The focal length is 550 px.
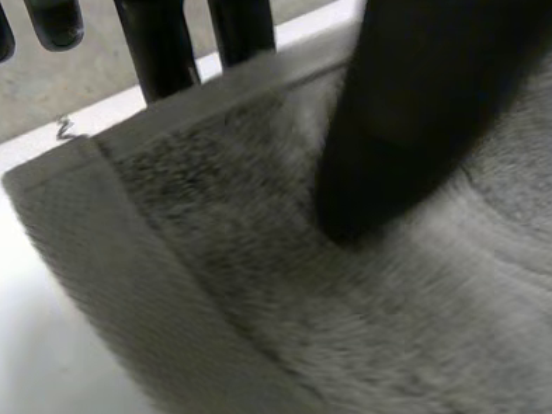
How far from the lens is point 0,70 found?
493 millimetres

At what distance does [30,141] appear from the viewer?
490mm

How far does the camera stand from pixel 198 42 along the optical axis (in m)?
0.609

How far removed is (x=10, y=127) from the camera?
510mm

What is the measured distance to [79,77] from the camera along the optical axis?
1.766ft

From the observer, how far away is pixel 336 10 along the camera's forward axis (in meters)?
0.661
